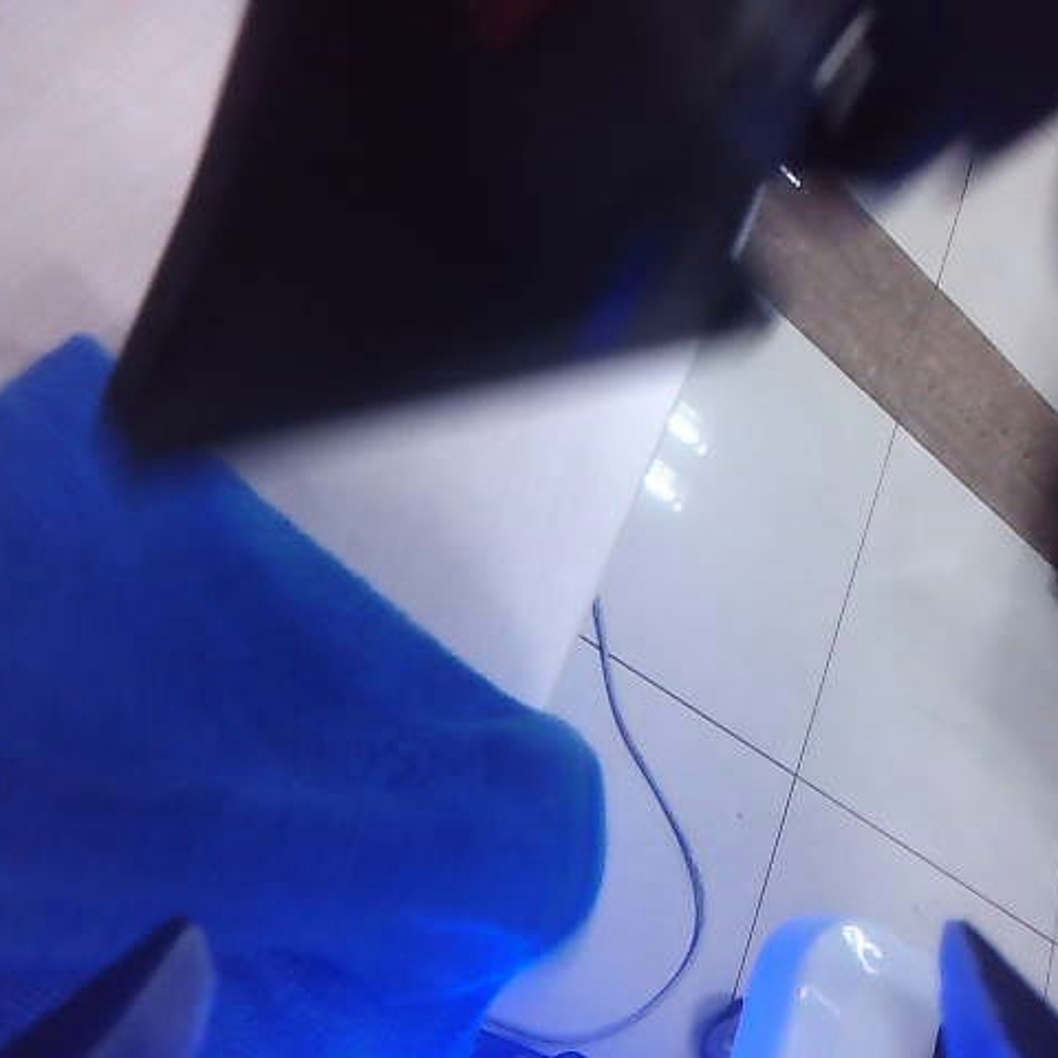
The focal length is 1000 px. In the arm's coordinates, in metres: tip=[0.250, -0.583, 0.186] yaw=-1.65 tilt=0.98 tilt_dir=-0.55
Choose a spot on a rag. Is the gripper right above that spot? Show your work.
Rag: at (225, 748)
Spot straight below the gripper: (256, 898)
Error right in the picture ≈ -0.009 m
Error up in the picture ≈ 0.026 m
Picture right, in the arm's axes = (cos(yaw), sin(yaw)) = (cos(-1.65), sin(-1.65)) = (-0.079, -0.997)
Picture up, in the arm's axes = (-sin(yaw), cos(yaw)) = (0.997, -0.079)
Move = error right * picture right + error up * picture up = -0.009 * (-0.079, -0.997) + 0.026 * (0.997, -0.079) = (0.027, 0.007) m
New position = tip + move = (0.250, -0.583) + (0.027, 0.007) = (0.277, -0.576) m
Distance to move = sqrt(0.027^2 + 0.007^2) = 0.028 m
Lined up (within 0.02 m)? 0.028 >= 0.02, so no
